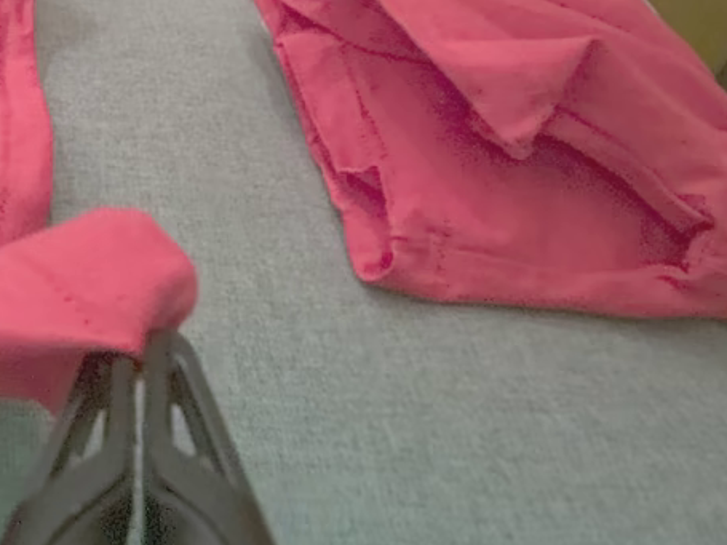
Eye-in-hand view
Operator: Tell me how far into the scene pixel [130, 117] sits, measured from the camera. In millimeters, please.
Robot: 242 millimeters
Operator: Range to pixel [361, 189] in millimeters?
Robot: 242 millimeters
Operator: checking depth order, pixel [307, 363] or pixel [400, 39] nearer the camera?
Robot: Pixel [307, 363]
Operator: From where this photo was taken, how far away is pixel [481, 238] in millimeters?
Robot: 230 millimeters
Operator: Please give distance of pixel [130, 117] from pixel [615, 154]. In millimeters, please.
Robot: 138 millimeters
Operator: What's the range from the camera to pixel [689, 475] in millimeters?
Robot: 219 millimeters
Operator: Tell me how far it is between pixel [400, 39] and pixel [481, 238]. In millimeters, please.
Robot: 72 millimeters
